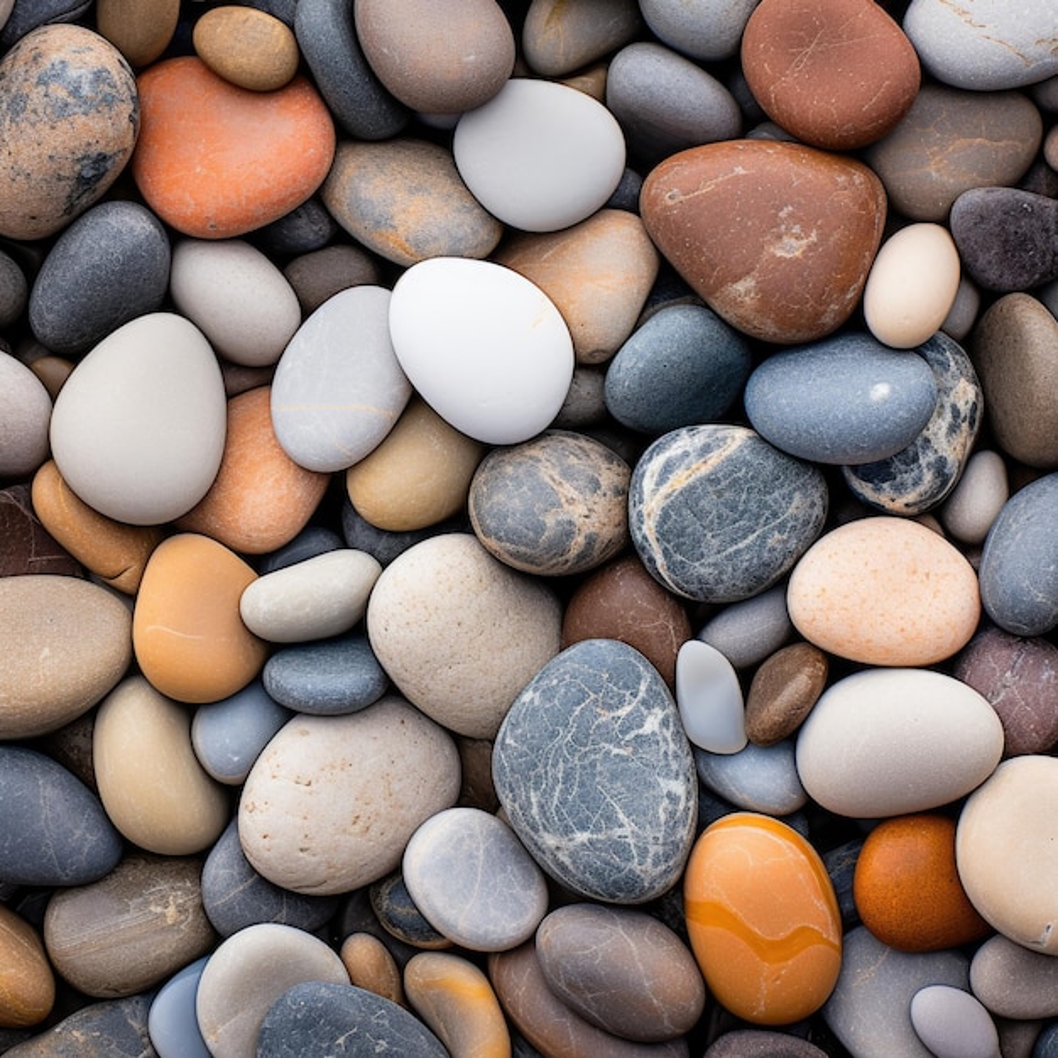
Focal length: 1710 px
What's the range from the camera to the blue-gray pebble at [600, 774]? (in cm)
Around 37.7 centimetres.
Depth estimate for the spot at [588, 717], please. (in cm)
Around 37.9 centimetres.
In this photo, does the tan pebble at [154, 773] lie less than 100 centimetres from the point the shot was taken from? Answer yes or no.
Yes.
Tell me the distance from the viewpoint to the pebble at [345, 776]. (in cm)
Around 38.9 centimetres.
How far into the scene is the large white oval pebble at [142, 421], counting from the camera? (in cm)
Around 38.2 centimetres.
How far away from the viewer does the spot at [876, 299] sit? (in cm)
Around 37.3 centimetres.
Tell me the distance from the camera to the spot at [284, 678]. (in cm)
Around 38.4 centimetres.
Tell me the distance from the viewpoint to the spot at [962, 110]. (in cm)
Around 37.9 centimetres.
